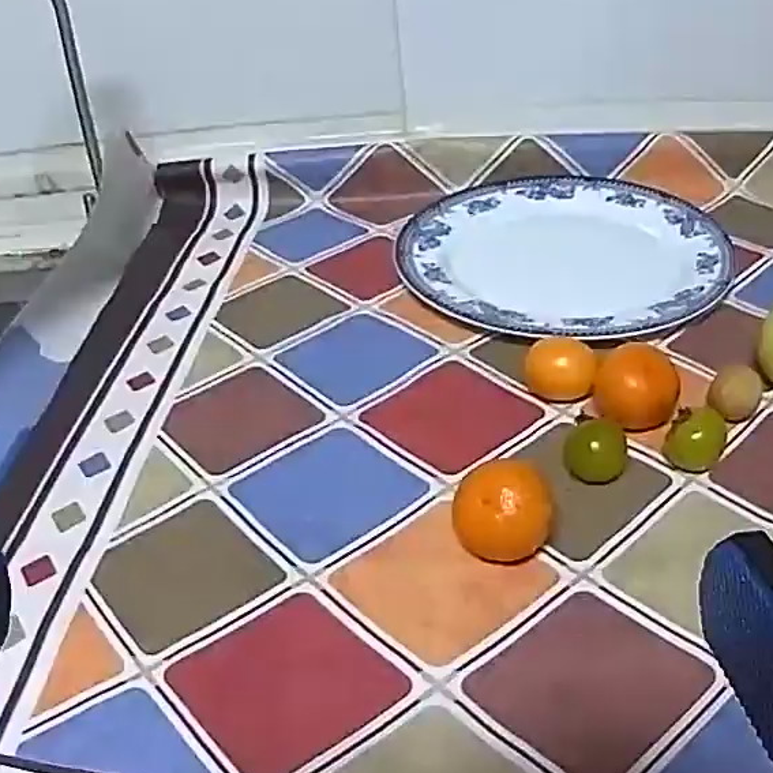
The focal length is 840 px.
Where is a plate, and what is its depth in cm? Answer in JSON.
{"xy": [526, 255], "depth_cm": 54.1}
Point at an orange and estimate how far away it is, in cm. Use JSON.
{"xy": [503, 502], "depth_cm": 31.3}
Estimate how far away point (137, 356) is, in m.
0.49
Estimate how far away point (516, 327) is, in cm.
44.7
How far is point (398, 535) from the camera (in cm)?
34.3
